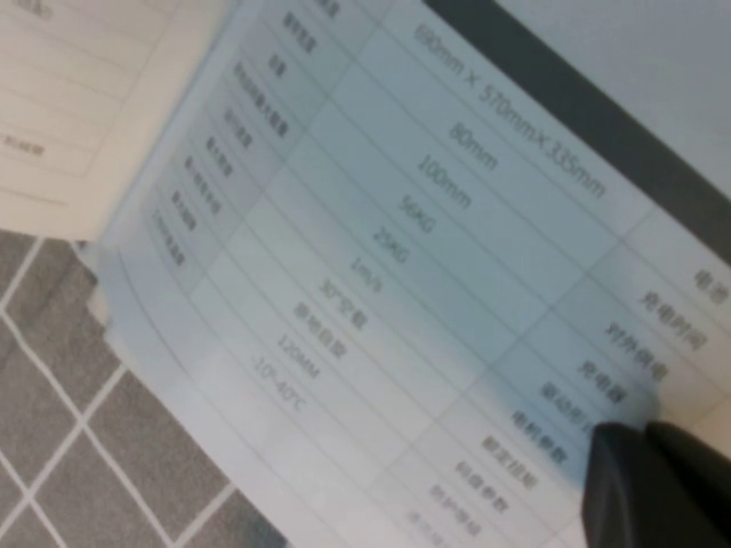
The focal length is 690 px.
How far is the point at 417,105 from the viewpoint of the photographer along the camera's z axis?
132 millimetres

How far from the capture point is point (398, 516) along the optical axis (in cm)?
14.3

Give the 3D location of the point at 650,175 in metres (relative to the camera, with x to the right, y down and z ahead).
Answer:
(0.048, -0.019, 0.116)

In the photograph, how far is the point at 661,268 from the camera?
0.385ft

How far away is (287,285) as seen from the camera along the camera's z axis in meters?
0.148

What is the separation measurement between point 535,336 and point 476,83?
47 mm

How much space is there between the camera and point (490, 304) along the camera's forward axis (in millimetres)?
129

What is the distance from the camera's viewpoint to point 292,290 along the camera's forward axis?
147 mm

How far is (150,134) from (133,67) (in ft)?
0.056

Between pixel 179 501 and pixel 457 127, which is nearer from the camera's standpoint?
pixel 457 127

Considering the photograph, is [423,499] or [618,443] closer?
[618,443]

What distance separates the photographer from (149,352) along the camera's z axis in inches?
6.68

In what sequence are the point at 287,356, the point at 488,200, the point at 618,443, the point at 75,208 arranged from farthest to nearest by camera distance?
the point at 75,208
the point at 287,356
the point at 488,200
the point at 618,443

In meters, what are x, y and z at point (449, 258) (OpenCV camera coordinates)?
(0.016, -0.006, 0.131)

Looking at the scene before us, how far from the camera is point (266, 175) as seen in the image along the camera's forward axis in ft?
0.493

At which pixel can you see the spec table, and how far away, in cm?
(434, 263), 13.2 cm

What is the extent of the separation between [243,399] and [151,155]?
6.9 cm

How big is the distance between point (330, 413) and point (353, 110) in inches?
2.47
